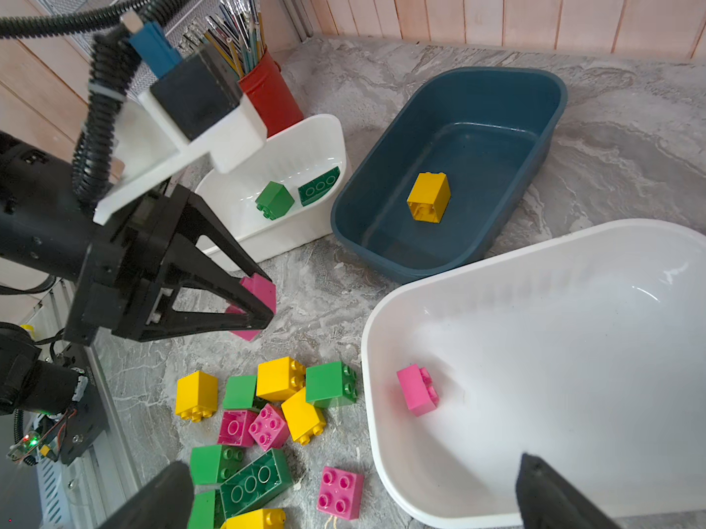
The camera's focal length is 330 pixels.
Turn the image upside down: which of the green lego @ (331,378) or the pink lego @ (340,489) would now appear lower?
the green lego
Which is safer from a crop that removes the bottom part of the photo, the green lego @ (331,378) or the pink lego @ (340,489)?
the green lego
